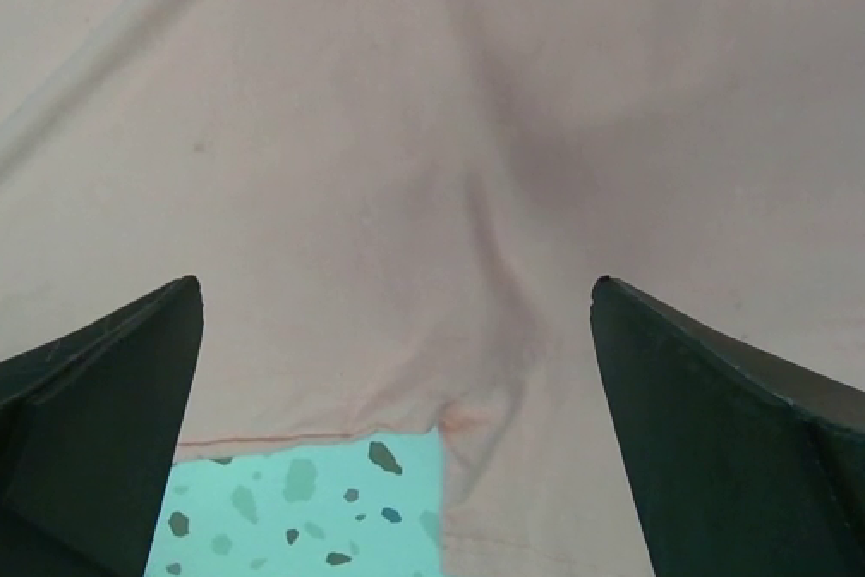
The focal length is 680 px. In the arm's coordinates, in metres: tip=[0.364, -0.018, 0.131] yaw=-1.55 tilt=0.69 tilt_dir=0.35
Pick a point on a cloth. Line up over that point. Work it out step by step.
Cloth: at (397, 64)
Where the gripper would land: (476, 190)
Offset right in the image: about -0.031 m
Offset up in the image: about 0.047 m
Image right, in the arm's axes = (cos(yaw), sin(yaw)) = (cos(-1.55), sin(-1.55)) = (0.021, -1.000)
Image up, in the arm's axes = (-sin(yaw), cos(yaw)) = (1.000, 0.021)
Move = offset right * image right + offset up * image up = -0.031 * (0.021, -1.000) + 0.047 * (1.000, 0.021) = (0.046, 0.032) m
Target = tip + move = (0.364, -0.018) + (0.046, 0.032) = (0.410, 0.014) m
Distance to move = sqrt(0.046^2 + 0.032^2) = 0.056 m
Lined up to begin with (within 0.02 m)? 0.056 >= 0.02, so no
